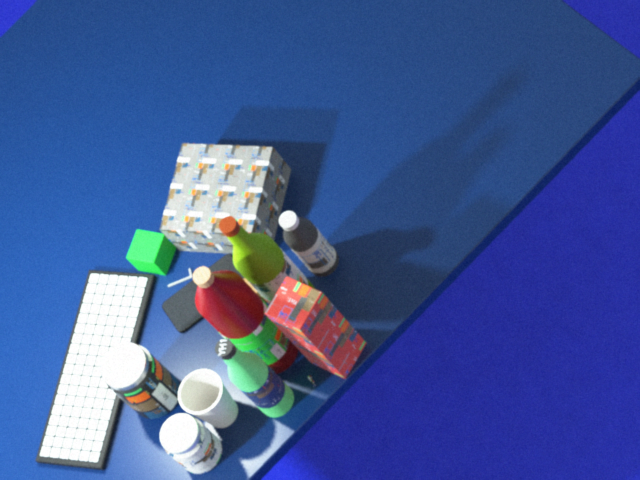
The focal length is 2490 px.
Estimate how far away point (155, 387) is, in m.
4.133
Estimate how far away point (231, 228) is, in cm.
395.3
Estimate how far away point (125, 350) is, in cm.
412.2
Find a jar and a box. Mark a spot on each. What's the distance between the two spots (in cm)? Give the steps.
Jar: at (190, 443), depth ≈ 404.8 cm
Box: at (223, 192), depth ≈ 424.9 cm
Difference in the image plane ≈ 41.4 cm
Depth difference = 424.9 - 404.8 = 20.1 cm
Distance = sqrt(difference in the image plane^2 + depth difference^2) = sqrt(41.4^2 + 20.1^2) = 46.0 cm
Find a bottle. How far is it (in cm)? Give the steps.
Pixel: (260, 259)
Edge pixels: (242, 275), (277, 245)
Apparent size = sqrt((277 - 242)^2 + (275 - 245)^2) = 46 px
Physical size ≈ 7.5 cm
Depth = focal length * physical size / apparent size = 2490 * 7.5 / 46 = 406.0 cm
